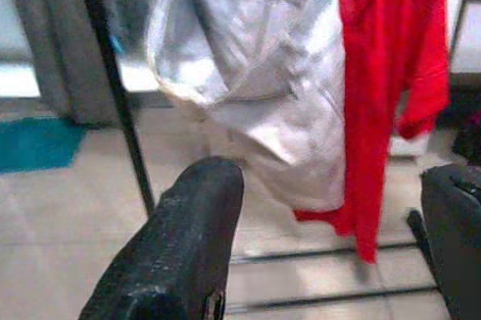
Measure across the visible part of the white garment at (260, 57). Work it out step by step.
Real span ~ 27.4 cm
Edges: (149, 59), (343, 57)
Span in the image = sqrt((343 - 149)**2 + (59 - 57)**2) = 194 px
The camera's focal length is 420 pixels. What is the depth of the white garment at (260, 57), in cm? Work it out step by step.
Depth = focal length * real span / span in the image = 420 * 27.4 / 194 = 59.3 cm
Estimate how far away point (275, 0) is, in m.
0.583
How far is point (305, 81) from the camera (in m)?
0.572
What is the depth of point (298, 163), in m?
0.660
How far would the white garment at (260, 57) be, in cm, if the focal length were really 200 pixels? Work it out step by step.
Depth = focal length * real span / span in the image = 200 * 27.4 / 194 = 28.2 cm
